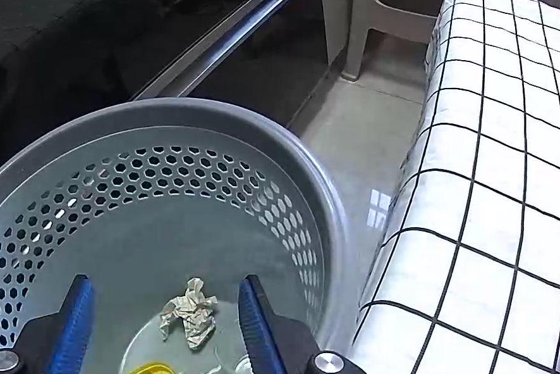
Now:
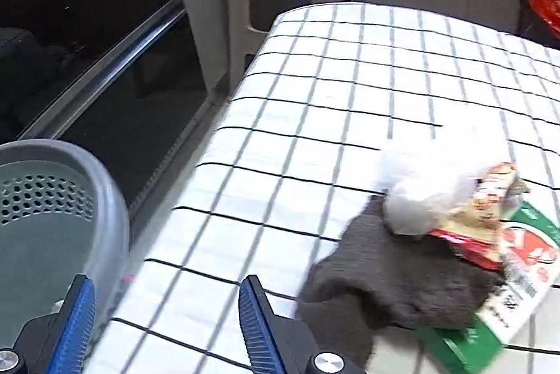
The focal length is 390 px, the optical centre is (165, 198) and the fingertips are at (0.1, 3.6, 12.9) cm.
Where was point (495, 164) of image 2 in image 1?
out of view
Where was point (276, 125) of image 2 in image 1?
[500, 132]
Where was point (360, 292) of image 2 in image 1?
out of view
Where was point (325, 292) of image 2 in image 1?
out of view
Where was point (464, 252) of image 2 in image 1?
out of view
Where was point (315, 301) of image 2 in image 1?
out of view
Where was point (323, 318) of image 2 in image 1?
out of view
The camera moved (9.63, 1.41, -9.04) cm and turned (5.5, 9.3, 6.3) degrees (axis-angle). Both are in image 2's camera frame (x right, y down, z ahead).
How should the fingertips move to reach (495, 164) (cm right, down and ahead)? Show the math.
In image 1: out of view, so can't triangulate
Depth by eye ≈ 16.5 cm
Right of the camera ≈ 19.3 cm
Down from the camera ≈ -1.9 cm
From the fingertips = (right, down, depth) − fingertips = (19.3, -1.9, 16.5) − (0.1, 3.6, 12.9) = (19.2, -5.5, 3.6) cm
If I closed now, would that point be between the fingertips? no
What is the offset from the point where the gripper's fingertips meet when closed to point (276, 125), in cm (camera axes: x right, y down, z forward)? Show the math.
In image 1: (500, 132)
Lens distortion: too large to triangulate
Depth by eye ≈ 31.6 cm
Right of the camera ≈ 9.4 cm
Down from the camera ≈ -6.1 cm
From the fingertips = (right, down, depth) − fingertips = (9.4, -6.1, 31.6) − (0.1, 3.6, 12.9) = (9.3, -9.7, 18.7) cm
If I closed now, would that point be between the fingertips? no
